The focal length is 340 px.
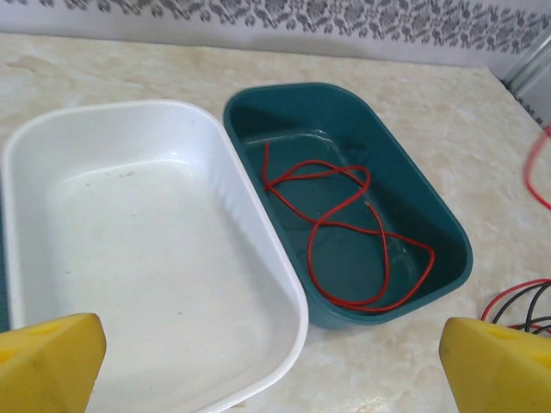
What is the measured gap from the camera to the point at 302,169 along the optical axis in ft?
1.223

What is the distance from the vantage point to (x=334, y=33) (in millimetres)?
500

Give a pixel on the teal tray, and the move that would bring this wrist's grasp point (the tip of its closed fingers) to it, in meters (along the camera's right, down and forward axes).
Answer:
(430, 216), offset (0.149, -0.028, 0.220)

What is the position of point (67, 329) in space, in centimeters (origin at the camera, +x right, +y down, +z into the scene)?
(-4.8, 2.9, 8.0)

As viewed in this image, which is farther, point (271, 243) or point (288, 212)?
point (288, 212)

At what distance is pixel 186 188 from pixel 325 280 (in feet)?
0.514

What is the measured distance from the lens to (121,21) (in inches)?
16.37

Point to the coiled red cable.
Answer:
(325, 224)

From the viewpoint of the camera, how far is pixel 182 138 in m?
0.324

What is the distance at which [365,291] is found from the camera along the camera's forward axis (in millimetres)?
309

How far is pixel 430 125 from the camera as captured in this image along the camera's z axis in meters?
0.487

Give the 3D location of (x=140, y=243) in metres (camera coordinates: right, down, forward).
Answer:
(-0.109, 0.029, 0.285)

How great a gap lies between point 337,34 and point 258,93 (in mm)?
248

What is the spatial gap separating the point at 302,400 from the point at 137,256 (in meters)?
0.171

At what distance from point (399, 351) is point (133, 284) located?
0.228 meters

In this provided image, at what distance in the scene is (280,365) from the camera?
199 millimetres

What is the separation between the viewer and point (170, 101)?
29.9 cm

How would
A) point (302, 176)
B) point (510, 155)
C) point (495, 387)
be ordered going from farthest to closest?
point (510, 155) → point (302, 176) → point (495, 387)

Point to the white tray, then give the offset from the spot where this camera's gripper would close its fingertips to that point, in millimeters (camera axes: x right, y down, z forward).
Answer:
(130,259), offset (-115, 7, 182)

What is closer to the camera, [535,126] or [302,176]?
[302,176]
